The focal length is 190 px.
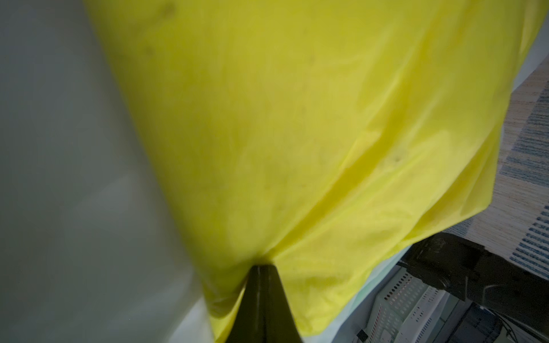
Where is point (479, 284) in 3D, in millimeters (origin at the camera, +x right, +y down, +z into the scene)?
(320, 166, 291)

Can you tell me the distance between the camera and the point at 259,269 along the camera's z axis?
86mm

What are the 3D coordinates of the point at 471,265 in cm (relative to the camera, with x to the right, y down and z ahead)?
(33.0, 14.9, 31.2)

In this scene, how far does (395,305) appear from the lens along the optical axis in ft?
1.834

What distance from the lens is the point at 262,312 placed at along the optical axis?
0.221ft

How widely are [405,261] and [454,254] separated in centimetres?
7.4

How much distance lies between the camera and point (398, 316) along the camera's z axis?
539 millimetres

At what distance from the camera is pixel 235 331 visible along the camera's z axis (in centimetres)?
6.0

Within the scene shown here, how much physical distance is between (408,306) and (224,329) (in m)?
0.672

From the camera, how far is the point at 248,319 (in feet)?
0.209

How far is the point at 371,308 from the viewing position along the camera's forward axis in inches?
24.18

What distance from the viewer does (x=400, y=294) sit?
0.579 m

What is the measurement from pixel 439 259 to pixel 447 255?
0.049 feet

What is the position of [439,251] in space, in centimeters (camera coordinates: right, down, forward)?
(30.8, 14.2, 34.5)

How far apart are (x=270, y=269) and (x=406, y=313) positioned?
0.683m

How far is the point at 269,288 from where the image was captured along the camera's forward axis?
0.250 ft
